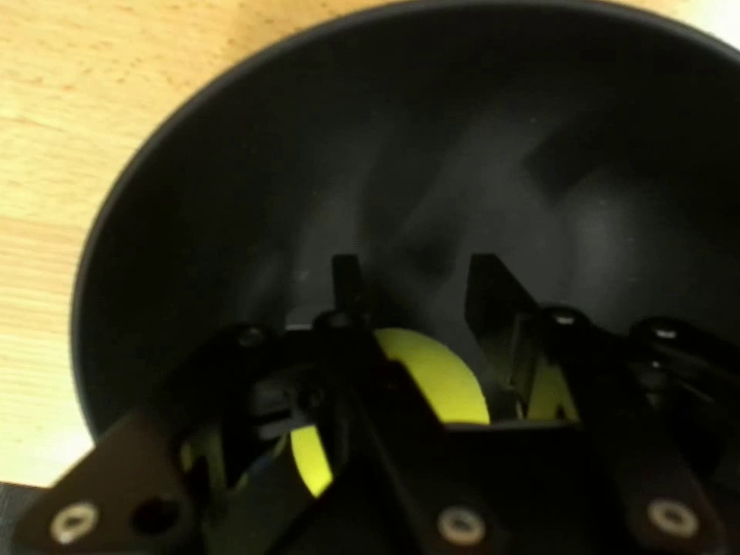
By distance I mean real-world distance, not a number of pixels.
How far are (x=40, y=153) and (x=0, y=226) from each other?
3.1 cm

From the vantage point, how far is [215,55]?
0.502ft

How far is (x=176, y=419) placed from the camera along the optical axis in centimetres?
9.4

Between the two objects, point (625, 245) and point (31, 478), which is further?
point (31, 478)

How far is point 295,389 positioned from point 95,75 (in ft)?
0.359

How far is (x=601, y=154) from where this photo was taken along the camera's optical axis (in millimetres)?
158

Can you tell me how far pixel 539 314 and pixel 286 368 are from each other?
0.060 meters

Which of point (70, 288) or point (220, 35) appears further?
point (70, 288)

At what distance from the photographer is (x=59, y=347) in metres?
0.198

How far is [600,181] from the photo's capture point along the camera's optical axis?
0.166 metres

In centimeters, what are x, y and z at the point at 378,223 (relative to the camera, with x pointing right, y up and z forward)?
(0.3, 1.7, 18.0)

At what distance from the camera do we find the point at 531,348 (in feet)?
0.417

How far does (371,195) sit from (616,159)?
0.224ft

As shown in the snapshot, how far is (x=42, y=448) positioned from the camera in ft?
0.721

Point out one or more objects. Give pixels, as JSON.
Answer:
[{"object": "round fruit", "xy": [441, 378]}]

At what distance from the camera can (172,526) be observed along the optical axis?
7.7cm

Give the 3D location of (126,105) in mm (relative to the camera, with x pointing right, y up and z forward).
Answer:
(-70, 50, 159)

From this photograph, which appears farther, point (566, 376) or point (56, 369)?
point (56, 369)
